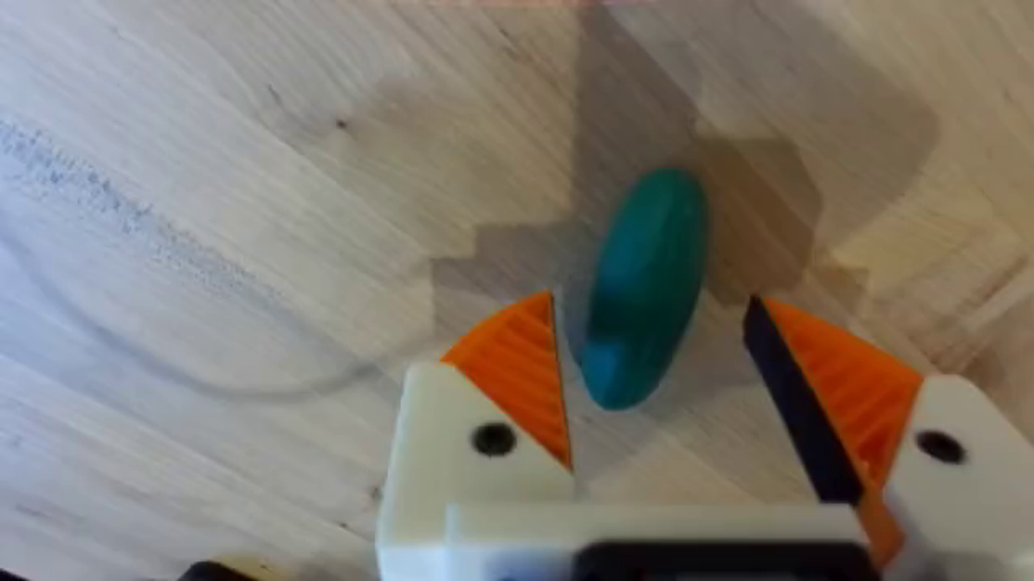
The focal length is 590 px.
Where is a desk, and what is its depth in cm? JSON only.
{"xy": [243, 194], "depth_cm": 18.7}
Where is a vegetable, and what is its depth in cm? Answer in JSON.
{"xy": [647, 288], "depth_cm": 17.0}
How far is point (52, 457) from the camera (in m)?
0.24
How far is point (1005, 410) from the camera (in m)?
0.24
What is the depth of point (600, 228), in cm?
19.5
